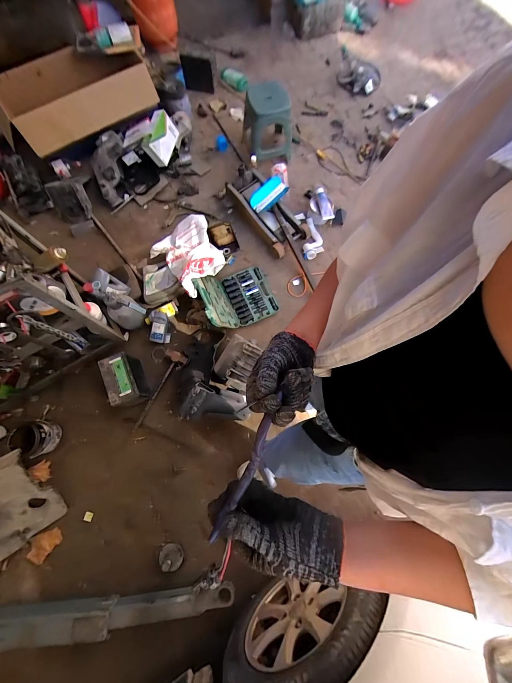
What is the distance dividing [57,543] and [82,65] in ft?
8.455

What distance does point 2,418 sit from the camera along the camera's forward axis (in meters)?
1.307

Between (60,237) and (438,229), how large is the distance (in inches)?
80.33

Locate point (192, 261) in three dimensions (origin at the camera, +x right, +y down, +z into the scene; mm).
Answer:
(-310, -389, 1292)

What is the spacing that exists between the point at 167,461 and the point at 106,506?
1.131 feet

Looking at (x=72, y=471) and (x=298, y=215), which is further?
(x=298, y=215)

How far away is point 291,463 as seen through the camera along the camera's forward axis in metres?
0.723

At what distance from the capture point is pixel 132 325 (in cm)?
142.2

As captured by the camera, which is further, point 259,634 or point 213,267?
point 213,267

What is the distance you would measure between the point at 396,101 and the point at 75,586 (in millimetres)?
3553

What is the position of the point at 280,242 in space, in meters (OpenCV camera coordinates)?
(0.147, -0.603, 1.609)

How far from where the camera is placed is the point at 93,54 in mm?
1724

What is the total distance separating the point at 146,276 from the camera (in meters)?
1.482

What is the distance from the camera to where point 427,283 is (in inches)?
7.73

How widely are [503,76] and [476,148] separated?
0.124 ft

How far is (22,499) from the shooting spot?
1.158m

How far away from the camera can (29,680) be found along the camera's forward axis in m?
1.079

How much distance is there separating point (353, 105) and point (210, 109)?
43.55 inches

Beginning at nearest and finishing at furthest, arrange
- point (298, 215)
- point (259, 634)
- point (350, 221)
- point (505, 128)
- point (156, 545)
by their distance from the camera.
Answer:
point (505, 128), point (350, 221), point (259, 634), point (156, 545), point (298, 215)

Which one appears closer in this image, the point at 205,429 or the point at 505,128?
the point at 505,128

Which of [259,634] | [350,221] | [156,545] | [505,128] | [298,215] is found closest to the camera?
[505,128]

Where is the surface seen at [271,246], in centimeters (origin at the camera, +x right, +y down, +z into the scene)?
(9.4, -57.6, 160.7)

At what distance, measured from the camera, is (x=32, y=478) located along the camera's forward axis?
4.046 ft
